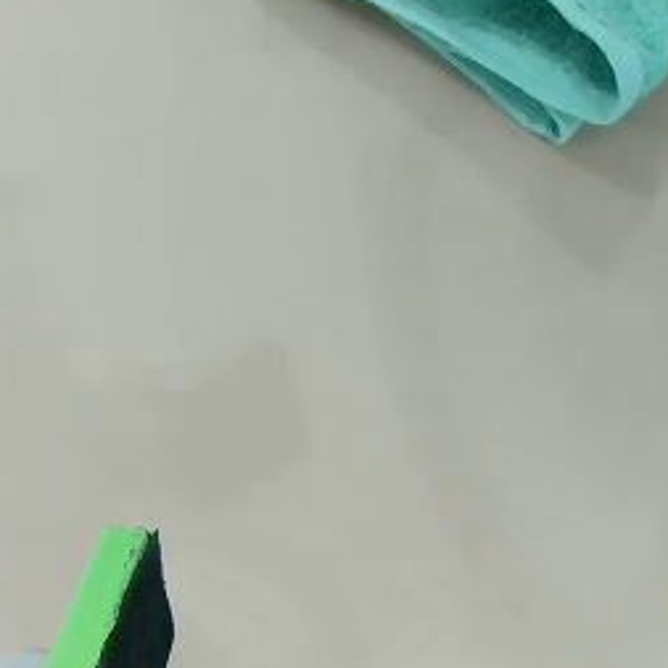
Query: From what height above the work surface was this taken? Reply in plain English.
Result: The camera is at 33.2cm.
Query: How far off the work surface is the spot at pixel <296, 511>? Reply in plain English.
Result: Its height is 0.0cm.
